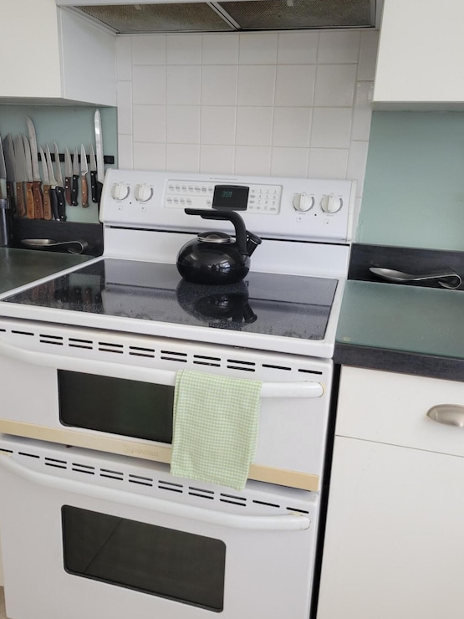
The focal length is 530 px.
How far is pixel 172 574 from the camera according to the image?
123 centimetres

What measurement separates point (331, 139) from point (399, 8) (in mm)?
429

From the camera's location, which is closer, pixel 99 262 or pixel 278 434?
pixel 278 434

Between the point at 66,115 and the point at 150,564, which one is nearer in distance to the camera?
the point at 150,564

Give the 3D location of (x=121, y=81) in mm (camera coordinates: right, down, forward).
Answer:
(-348, -718, 1640)

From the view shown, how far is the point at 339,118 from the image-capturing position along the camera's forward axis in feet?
4.91

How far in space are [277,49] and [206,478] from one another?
46.3 inches

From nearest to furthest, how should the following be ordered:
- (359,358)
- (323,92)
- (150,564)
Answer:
(359,358), (150,564), (323,92)

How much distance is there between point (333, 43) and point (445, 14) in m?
0.40

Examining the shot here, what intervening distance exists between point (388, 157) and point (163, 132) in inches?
27.1

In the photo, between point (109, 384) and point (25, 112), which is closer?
point (109, 384)

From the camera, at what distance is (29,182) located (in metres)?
1.74

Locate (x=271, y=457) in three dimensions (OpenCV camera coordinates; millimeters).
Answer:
(79, 298, 1072)

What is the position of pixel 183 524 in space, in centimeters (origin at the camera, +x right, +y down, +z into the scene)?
(-11, 47, 116)

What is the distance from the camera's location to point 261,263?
1.54m

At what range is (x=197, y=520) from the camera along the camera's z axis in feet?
3.75

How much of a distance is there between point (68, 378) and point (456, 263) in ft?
3.54

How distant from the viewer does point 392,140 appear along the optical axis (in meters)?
1.48

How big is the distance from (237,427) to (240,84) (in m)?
1.04

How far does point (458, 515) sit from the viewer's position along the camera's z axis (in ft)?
3.52

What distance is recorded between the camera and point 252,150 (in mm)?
1585

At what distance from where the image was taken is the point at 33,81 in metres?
1.37

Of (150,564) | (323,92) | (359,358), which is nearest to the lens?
(359,358)
